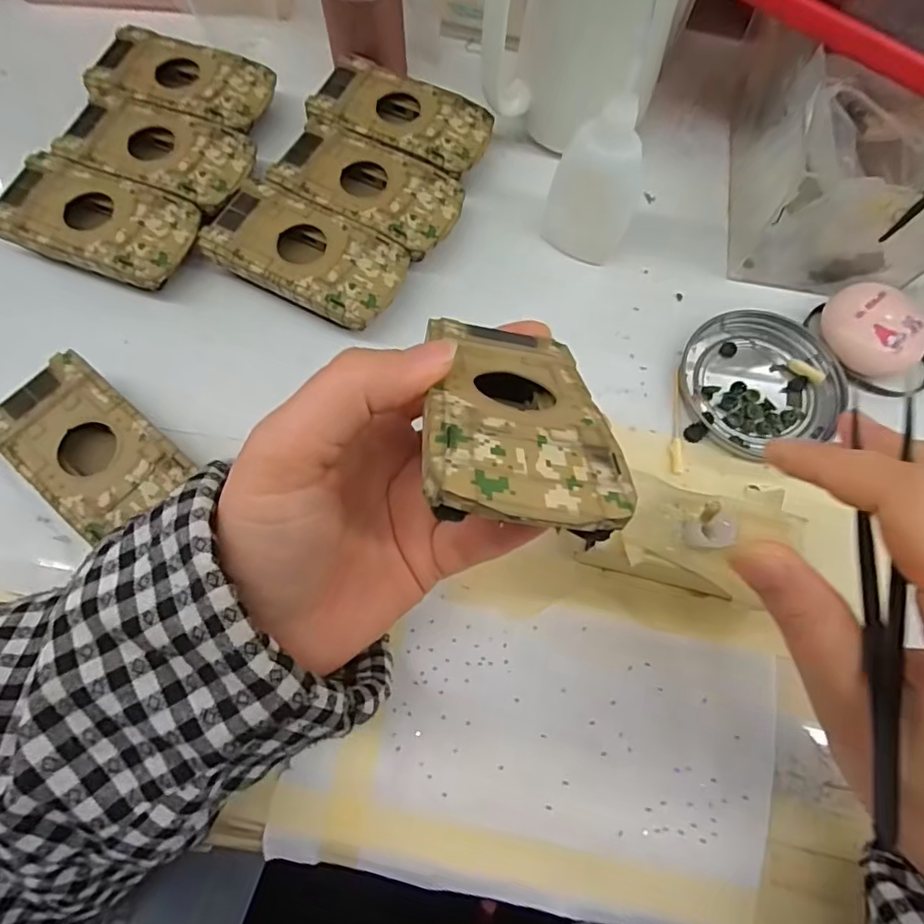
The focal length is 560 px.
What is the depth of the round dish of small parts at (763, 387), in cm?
28.0
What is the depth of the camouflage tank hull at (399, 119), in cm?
31.5
